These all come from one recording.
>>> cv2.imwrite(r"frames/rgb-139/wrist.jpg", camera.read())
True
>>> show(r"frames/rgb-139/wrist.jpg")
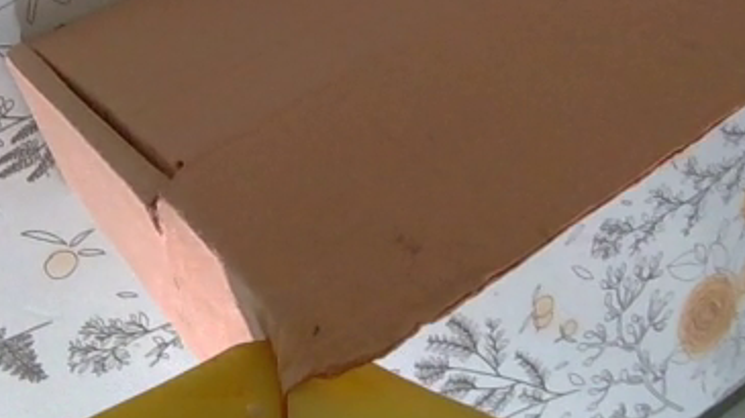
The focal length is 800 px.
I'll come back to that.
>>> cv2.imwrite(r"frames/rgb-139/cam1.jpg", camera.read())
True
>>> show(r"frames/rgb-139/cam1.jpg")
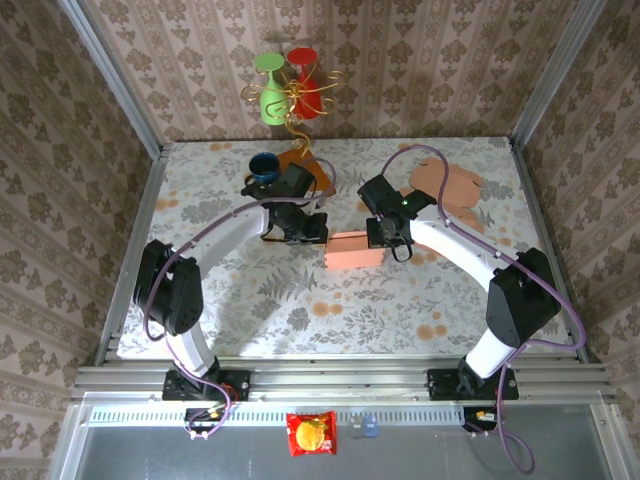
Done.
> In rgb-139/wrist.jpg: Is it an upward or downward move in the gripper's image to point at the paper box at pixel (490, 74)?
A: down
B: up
B
